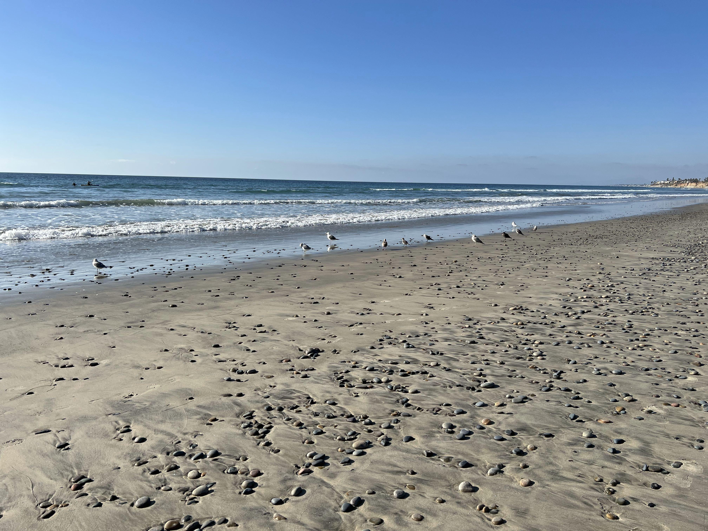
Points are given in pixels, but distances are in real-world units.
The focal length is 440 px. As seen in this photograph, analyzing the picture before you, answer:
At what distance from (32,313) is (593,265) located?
1292 centimetres

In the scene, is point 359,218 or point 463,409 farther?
point 359,218

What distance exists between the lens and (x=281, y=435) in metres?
3.99

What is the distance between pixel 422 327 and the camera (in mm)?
7000

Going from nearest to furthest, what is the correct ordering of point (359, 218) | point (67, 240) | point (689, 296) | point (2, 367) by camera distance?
point (2, 367), point (689, 296), point (67, 240), point (359, 218)

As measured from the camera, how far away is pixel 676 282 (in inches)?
391

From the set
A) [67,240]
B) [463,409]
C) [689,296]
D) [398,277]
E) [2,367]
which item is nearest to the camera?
[463,409]

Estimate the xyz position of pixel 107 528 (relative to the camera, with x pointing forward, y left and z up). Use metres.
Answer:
(2.97, 1.66, -1.77)

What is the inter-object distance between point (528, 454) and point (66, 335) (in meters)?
6.34

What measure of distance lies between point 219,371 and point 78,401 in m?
1.44

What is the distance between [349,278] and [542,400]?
264 inches

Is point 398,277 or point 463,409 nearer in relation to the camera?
point 463,409

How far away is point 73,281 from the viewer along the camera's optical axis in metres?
9.97

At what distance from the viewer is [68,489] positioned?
3.32 metres

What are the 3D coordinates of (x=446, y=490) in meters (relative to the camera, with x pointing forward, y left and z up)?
(3.28, -0.69, -1.67)

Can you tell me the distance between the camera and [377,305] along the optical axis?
27.2 ft

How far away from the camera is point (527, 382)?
5000 mm

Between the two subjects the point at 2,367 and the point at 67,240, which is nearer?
the point at 2,367

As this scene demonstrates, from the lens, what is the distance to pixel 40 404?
4.48 metres

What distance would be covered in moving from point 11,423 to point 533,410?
5.01 meters

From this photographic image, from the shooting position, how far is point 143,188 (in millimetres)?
59906

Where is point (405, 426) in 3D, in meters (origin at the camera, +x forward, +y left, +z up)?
(4.14, -0.48, -1.51)

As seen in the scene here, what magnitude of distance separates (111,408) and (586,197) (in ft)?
240
